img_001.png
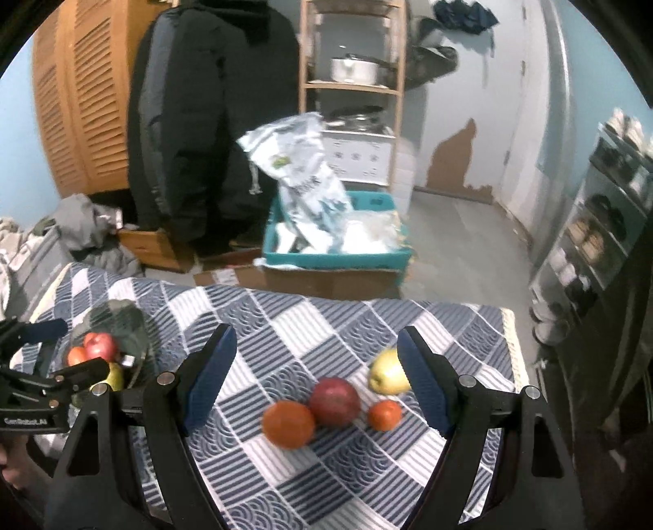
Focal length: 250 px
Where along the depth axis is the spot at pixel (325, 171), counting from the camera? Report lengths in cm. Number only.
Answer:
66
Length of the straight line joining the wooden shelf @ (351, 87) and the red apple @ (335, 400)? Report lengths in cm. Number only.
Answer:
77
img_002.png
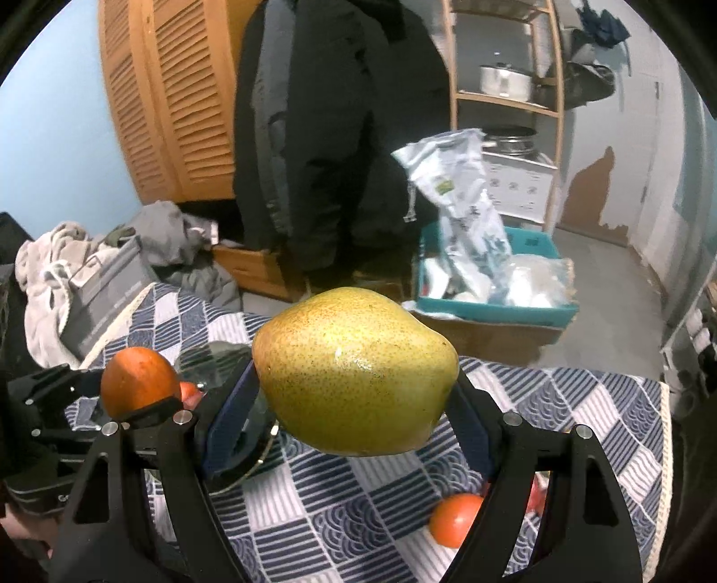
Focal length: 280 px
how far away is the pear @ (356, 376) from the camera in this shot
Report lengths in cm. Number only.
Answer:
8
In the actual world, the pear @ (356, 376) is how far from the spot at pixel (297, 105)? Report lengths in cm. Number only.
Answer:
54
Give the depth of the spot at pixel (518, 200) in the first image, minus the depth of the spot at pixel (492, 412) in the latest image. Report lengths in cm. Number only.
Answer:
118
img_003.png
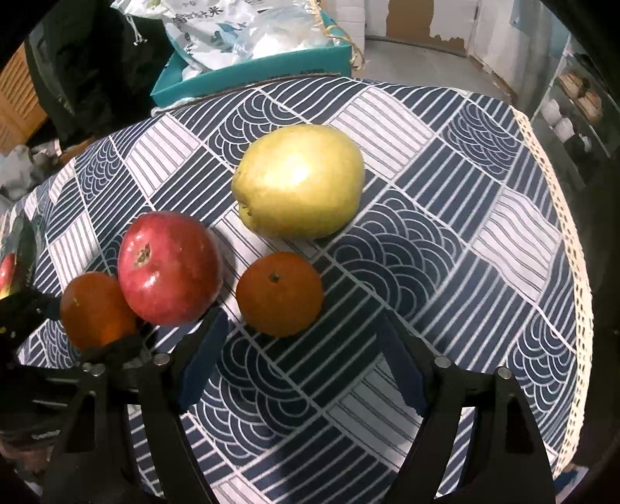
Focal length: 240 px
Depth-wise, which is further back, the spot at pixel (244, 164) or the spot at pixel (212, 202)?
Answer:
spot at pixel (212, 202)
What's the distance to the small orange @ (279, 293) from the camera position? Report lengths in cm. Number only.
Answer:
11
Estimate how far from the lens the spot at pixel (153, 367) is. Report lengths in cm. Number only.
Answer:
7
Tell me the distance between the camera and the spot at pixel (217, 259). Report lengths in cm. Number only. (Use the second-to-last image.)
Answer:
101
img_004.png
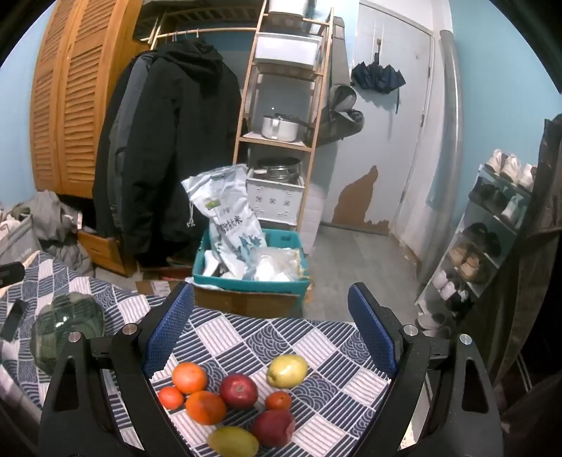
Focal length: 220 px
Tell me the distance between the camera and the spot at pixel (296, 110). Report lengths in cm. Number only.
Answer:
96
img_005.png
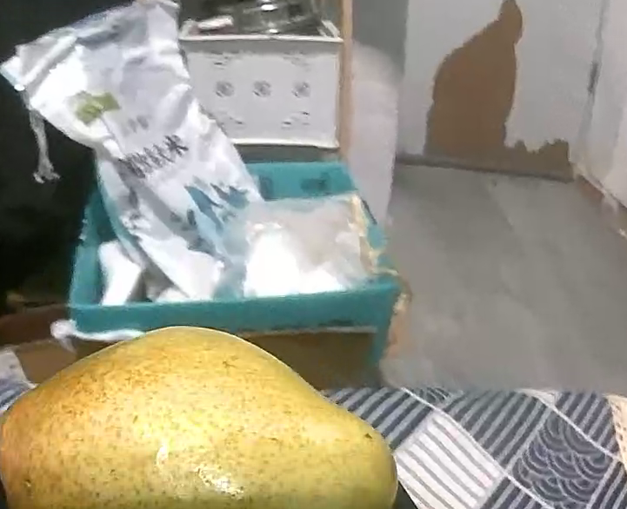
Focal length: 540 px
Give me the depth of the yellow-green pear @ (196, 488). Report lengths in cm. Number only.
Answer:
8
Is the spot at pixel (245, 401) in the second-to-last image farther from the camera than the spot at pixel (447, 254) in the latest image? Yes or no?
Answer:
No
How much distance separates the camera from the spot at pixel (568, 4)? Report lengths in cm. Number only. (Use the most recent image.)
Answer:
144
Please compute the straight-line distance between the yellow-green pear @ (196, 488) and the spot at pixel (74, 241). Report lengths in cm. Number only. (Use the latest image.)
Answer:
66
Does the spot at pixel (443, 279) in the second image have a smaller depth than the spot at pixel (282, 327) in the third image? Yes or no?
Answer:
No
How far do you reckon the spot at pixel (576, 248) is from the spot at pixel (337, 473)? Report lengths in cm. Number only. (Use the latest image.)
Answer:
153
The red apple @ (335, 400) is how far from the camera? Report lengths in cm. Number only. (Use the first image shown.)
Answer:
28
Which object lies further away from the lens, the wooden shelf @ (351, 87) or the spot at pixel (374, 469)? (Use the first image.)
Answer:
wooden shelf @ (351, 87)
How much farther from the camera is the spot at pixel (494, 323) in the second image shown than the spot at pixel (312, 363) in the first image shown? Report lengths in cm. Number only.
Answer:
11
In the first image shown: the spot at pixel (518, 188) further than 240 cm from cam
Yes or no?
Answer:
No
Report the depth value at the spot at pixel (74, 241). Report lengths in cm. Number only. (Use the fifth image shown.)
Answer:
67
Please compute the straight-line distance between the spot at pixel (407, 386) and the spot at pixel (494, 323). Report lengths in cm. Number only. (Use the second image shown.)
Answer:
48
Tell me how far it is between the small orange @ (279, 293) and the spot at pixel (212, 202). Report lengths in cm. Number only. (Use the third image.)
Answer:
11
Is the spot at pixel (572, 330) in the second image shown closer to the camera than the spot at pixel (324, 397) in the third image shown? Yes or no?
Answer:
No
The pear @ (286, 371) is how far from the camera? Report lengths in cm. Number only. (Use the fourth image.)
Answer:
32
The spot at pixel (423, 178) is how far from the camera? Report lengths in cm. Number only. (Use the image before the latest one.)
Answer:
140
